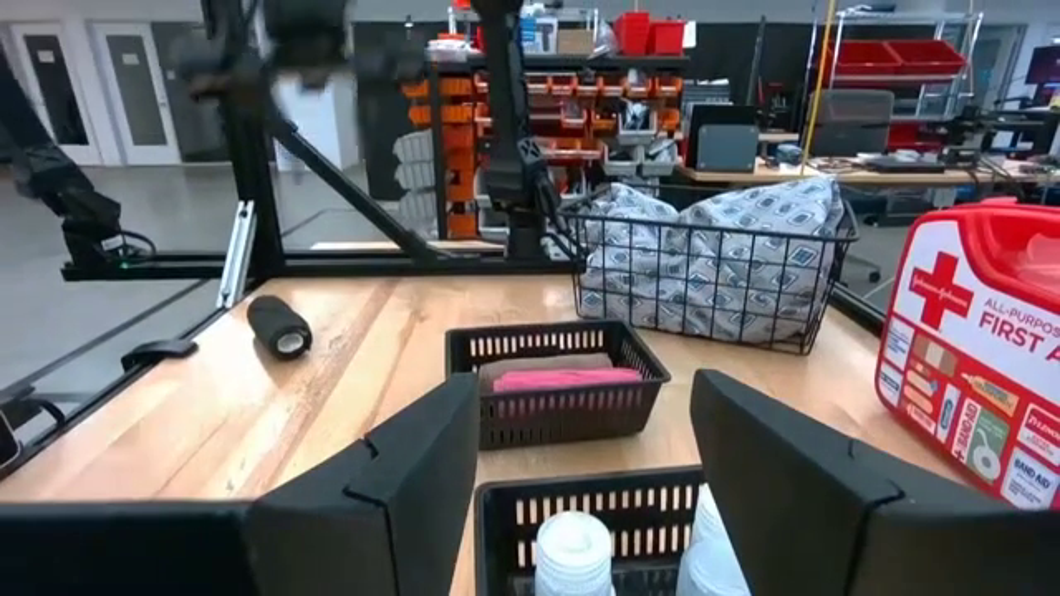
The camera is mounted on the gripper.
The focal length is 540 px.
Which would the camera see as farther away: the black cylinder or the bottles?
black cylinder
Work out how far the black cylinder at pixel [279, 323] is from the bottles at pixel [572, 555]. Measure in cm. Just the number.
40.7
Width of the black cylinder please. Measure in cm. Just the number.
4.5
